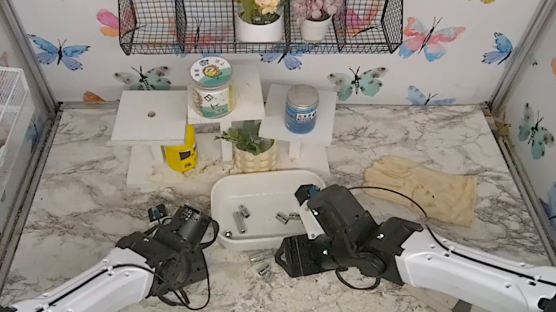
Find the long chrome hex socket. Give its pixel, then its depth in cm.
(241, 215), 100.9 cm
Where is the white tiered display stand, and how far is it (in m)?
(147, 121), 0.991 m
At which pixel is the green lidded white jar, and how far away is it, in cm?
(211, 77), 84.1 cm
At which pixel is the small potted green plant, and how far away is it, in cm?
(251, 154), 100.3 cm
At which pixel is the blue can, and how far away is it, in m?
(300, 104), 0.906 m
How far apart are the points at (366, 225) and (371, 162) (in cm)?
46.2
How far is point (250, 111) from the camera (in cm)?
90.7
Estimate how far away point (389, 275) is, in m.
0.618
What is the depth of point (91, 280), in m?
0.538
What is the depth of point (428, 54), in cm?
115.6
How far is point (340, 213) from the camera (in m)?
0.664
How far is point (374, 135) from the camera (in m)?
1.178
